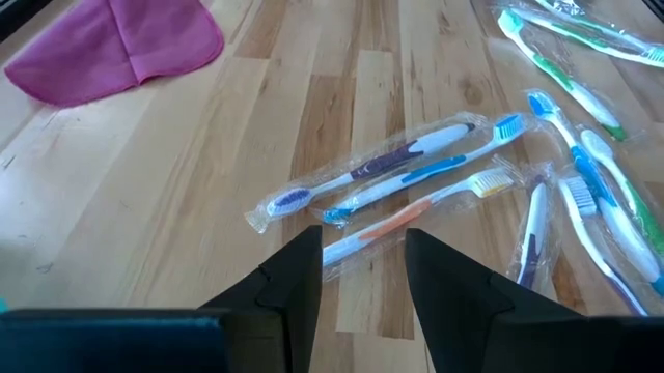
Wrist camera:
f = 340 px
To line the gripper up with the blue-and-white toothbrush at column 545, row 108, it needs to move 170 millimeters right.
To line the gripper up with the magenta cloth at column 120, row 41, it needs to move 224 millimeters left.
To line the gripper up with the green-handled toothbrush at column 598, row 148, it needs to move 191 millimeters right.
Measured from the camera, the blue-and-white toothbrush at column 545, row 108 is 285 millimeters away.
Looking down the gripper's axis, the fingertips are behind the green-handled toothbrush at column 598, row 148 by 153 millimeters.
